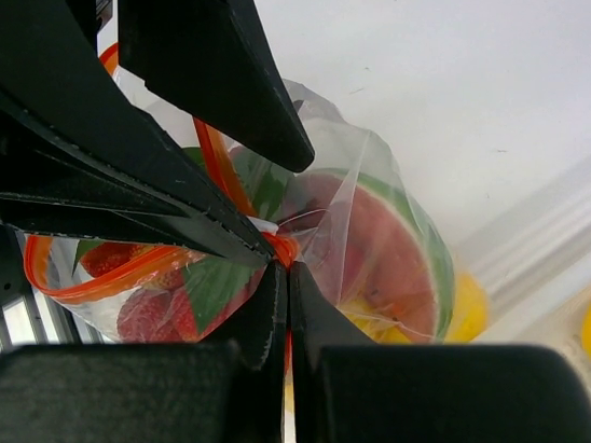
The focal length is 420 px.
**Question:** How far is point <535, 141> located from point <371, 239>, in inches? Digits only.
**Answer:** 11.6

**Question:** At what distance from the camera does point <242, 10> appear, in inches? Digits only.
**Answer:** 4.6

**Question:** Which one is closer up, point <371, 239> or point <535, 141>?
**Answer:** point <371, 239>

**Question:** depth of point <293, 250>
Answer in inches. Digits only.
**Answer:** 5.8

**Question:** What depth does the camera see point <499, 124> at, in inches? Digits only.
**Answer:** 16.2

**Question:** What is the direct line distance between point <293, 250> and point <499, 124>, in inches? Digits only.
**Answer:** 13.7

